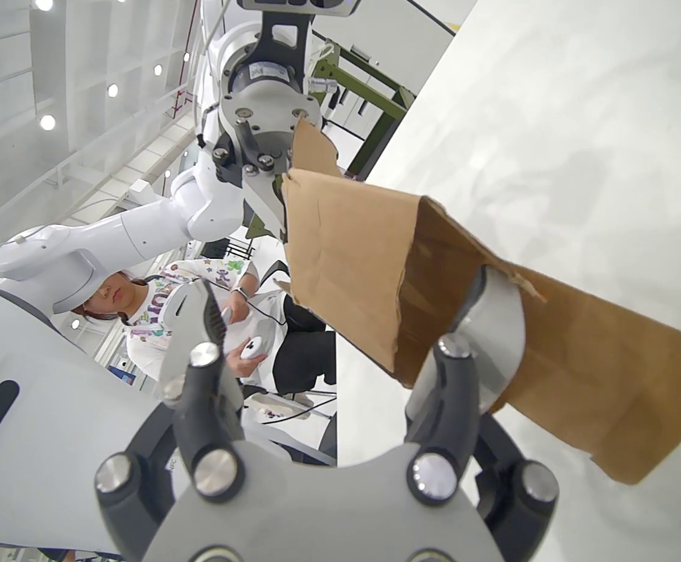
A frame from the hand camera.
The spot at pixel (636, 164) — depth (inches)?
6.6 in
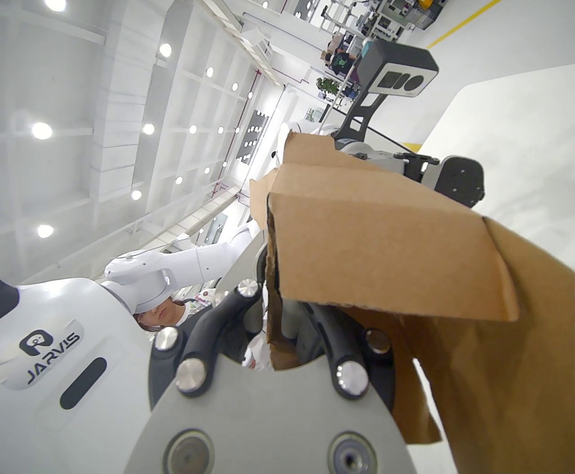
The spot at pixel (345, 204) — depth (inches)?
3.2 in
